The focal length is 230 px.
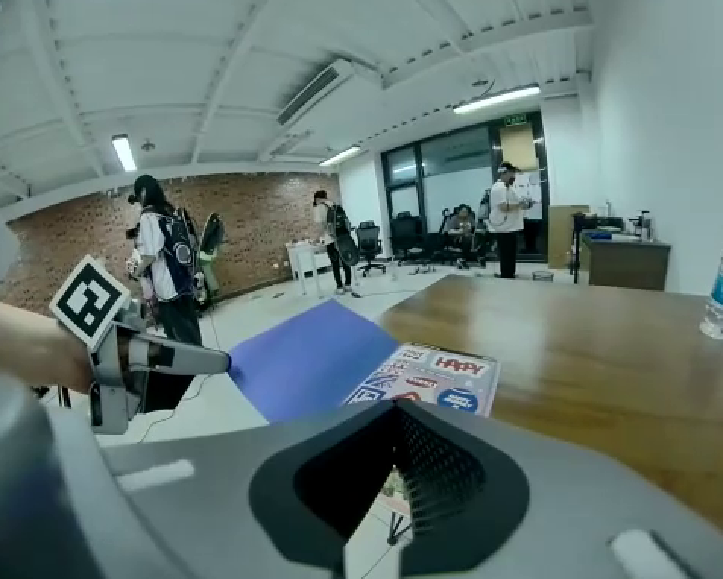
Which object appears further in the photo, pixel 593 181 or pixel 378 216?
pixel 378 216

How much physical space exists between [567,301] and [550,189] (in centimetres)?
349.7

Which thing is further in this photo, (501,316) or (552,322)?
(501,316)

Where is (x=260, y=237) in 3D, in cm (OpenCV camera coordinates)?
(-216.0, -108.7, 474.8)

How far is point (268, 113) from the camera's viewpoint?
2940 mm

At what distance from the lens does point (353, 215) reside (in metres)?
5.474

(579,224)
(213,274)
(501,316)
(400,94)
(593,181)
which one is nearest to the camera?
(501,316)

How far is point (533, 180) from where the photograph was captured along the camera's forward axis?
2.816 metres

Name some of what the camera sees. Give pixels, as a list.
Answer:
- blue cover (298, 354)

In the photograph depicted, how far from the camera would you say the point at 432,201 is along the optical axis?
4.343m

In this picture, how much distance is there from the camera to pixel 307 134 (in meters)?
3.514

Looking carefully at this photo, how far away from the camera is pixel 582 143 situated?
77.31 inches

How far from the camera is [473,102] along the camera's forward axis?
7.547ft

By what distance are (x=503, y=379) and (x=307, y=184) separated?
5761 mm

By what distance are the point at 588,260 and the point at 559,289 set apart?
1.062 metres

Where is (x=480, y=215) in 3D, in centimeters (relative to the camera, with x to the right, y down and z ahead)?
(152.7, -98.7, 265.2)

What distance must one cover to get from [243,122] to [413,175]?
329.5cm

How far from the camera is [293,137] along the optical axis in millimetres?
3649
